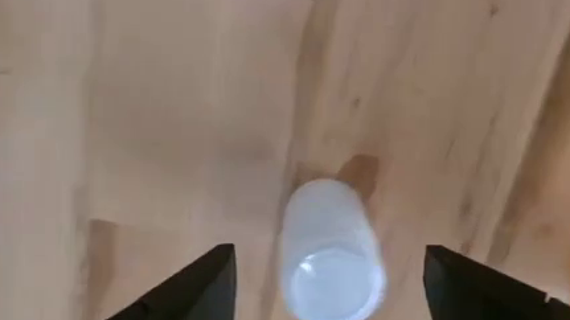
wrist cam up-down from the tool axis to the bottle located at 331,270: Down: 1 cm.
